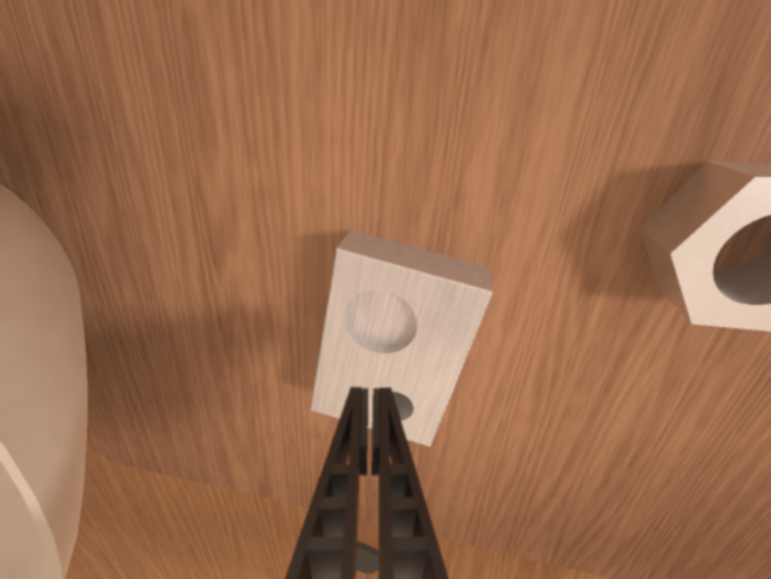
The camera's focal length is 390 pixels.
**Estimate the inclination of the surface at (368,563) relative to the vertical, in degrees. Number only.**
90

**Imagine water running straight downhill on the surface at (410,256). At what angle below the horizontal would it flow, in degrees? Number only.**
90

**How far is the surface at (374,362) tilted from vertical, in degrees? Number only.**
90

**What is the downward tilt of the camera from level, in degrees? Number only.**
61

